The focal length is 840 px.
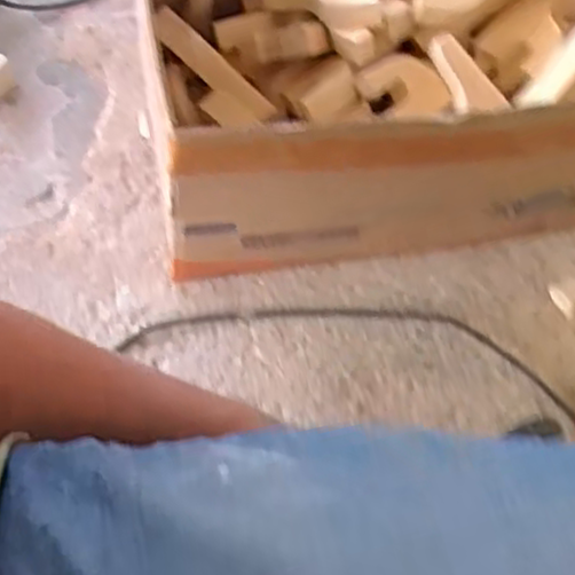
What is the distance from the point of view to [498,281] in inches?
32.77

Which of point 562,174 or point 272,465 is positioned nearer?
point 272,465

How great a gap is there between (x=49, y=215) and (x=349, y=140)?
1.140ft

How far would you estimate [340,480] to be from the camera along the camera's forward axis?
31.7 centimetres

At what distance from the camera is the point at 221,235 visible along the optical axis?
0.706 m

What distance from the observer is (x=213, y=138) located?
1.843 feet

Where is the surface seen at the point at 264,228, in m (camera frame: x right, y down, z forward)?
(-0.021, -0.052, 0.708)

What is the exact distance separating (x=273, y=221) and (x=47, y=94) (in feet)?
1.096

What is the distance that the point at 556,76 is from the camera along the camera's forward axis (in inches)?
27.85

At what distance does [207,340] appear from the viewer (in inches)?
30.13

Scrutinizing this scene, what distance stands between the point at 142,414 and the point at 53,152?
1.384ft

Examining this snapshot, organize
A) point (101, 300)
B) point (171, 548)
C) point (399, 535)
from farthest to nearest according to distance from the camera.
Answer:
1. point (101, 300)
2. point (171, 548)
3. point (399, 535)

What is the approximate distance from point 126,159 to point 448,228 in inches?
12.41

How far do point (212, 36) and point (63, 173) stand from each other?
208 millimetres

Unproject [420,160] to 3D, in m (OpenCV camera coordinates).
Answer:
(0.099, -0.097, 0.634)

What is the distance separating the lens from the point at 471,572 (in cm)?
27.1

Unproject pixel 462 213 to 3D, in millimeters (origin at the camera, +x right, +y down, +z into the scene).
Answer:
(151, -68, 746)

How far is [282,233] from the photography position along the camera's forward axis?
2.367 ft

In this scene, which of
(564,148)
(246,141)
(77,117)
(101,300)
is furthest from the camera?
(77,117)

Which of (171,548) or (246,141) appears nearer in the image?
(171,548)

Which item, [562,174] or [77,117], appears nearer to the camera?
[562,174]

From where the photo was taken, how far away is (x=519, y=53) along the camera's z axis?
0.731m

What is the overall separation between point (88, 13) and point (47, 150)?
0.602 feet
